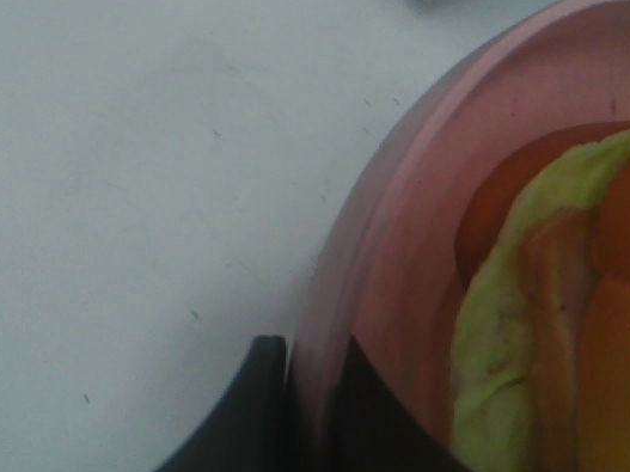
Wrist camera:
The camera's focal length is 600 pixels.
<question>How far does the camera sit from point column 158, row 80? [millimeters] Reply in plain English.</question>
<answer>The distance from the camera to point column 158, row 80 is 262 millimeters.</answer>
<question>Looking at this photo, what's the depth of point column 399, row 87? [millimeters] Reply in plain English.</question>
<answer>The distance from the camera to point column 399, row 87 is 307 millimeters.</answer>
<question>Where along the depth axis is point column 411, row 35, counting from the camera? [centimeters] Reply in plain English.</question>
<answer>The distance from the camera to point column 411, row 35 is 31.1 centimeters.</answer>
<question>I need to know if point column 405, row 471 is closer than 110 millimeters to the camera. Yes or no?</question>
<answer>yes</answer>
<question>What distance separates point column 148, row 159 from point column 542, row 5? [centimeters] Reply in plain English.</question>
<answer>Taking depth into account, point column 148, row 159 and point column 542, row 5 are 24.0 centimeters apart.</answer>
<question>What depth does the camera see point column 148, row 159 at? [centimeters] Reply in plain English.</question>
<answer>Seen from the camera, point column 148, row 159 lies at a depth of 25.9 centimeters.</answer>
